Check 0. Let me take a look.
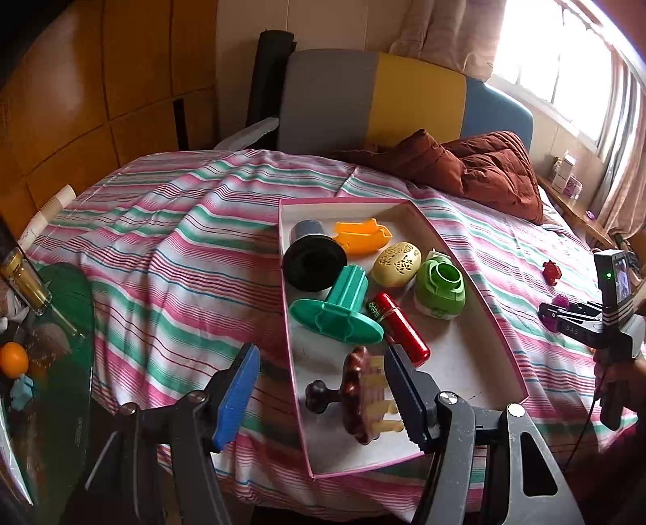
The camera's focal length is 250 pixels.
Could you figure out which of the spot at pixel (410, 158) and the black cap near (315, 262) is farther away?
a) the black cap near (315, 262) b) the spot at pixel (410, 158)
b
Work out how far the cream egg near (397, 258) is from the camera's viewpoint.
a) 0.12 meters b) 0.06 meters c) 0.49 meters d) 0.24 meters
d
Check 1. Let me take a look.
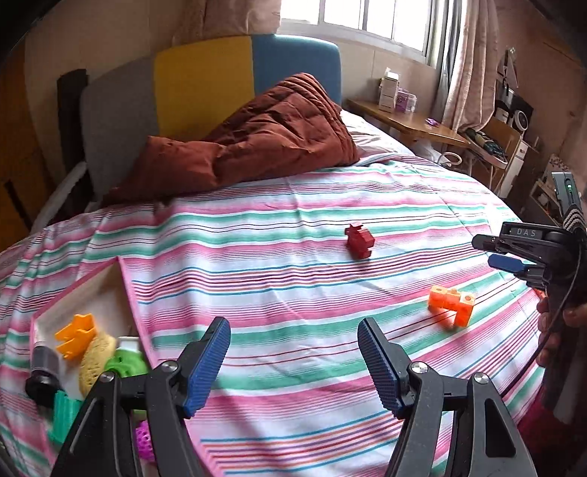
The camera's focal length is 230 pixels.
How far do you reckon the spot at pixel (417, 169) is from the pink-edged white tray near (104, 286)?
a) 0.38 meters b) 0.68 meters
b
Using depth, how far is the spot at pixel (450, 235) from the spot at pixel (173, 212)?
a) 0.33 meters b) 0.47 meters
b
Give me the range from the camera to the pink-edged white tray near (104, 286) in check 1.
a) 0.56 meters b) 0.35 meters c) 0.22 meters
c
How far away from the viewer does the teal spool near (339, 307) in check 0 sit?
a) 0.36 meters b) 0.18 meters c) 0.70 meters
b
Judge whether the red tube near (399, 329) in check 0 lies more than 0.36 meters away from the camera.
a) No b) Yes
a
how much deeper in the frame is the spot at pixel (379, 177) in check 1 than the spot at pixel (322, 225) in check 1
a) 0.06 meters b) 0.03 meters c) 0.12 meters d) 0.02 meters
c
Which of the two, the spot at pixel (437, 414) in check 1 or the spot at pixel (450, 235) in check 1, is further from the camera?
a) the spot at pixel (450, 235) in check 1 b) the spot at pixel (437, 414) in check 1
a
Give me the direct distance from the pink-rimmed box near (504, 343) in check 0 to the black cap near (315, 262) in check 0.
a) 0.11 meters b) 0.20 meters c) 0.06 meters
b
